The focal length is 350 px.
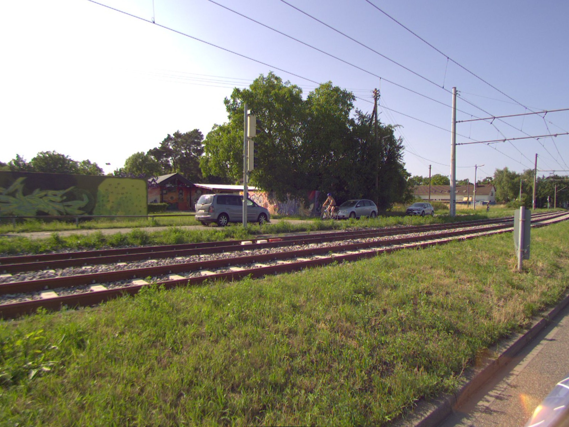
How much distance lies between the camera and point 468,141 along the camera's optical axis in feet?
88.5

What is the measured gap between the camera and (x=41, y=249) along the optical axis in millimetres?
8585

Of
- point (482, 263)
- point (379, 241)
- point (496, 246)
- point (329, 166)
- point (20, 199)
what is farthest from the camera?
point (329, 166)

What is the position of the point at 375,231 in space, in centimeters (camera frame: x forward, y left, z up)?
(1691, -434, -82)

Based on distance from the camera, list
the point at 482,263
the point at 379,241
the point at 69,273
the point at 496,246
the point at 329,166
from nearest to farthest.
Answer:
the point at 69,273 < the point at 482,263 < the point at 496,246 < the point at 379,241 < the point at 329,166

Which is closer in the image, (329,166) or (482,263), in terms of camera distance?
(482,263)

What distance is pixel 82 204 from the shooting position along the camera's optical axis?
22.8 meters

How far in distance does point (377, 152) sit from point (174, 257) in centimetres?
2803

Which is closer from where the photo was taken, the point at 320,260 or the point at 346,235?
the point at 320,260

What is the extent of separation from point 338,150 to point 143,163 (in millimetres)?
43924

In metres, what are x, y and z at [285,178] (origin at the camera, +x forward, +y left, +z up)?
(34.42, -0.13, 3.27)

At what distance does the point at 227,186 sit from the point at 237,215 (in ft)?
96.1

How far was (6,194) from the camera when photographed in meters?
20.4

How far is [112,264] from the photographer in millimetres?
7267

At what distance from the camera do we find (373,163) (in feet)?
105

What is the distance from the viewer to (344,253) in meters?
9.28

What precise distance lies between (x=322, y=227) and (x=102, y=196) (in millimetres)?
15828

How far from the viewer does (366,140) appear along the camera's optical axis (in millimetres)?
32696

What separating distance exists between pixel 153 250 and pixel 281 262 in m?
3.92

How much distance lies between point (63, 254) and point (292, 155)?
1083 inches

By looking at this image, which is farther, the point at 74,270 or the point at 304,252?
the point at 304,252

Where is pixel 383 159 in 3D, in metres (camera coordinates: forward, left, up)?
(34.80, -9.83, 5.11)

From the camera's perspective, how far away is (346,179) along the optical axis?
3214cm
